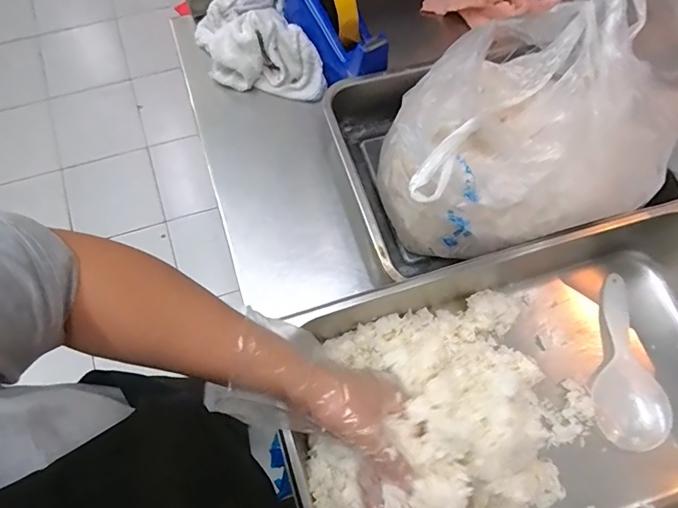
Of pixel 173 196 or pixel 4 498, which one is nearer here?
pixel 4 498

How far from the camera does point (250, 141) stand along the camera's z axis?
0.620 meters

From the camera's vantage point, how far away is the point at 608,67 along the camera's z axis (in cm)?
46.3

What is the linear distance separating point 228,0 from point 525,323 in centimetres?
61.7

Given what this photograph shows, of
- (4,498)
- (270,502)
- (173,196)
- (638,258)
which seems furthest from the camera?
(173,196)

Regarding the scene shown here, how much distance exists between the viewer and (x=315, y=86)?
0.637m

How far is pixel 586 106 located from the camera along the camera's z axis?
45.5 cm

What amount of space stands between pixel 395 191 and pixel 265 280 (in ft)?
0.644

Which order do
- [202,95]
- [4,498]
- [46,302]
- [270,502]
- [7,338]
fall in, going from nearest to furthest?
1. [4,498]
2. [7,338]
3. [46,302]
4. [270,502]
5. [202,95]

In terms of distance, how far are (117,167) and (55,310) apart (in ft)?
5.033

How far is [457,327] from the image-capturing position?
51.3 centimetres

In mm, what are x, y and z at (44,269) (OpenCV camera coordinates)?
(-172, 9, 240)

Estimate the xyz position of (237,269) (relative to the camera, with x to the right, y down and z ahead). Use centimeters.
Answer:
(-13.0, 2.0, 54.3)

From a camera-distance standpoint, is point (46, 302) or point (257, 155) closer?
point (46, 302)

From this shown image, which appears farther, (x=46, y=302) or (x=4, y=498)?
(x=46, y=302)

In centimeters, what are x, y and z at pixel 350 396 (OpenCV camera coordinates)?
(0.8, 11.2, 33.8)

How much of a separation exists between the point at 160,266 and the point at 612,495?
530 millimetres

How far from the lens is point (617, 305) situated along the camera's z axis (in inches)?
22.05

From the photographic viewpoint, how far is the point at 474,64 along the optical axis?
412mm

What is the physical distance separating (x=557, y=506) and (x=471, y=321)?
0.218m

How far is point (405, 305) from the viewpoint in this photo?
493 mm

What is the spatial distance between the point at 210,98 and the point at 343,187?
10.10 inches

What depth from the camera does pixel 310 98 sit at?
2.108 feet
